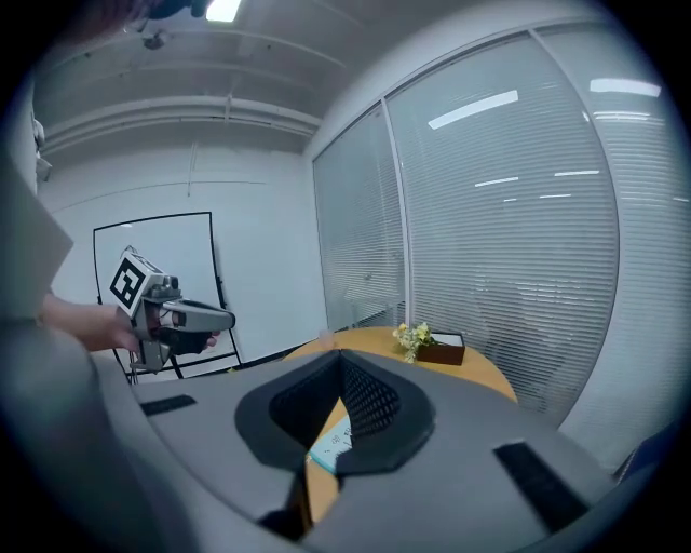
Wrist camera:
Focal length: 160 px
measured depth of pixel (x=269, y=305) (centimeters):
182.1
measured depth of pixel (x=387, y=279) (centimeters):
120.9
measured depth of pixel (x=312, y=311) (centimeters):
210.4
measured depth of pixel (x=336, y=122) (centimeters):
137.2
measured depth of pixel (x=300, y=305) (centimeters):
201.9
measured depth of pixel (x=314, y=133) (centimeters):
170.9
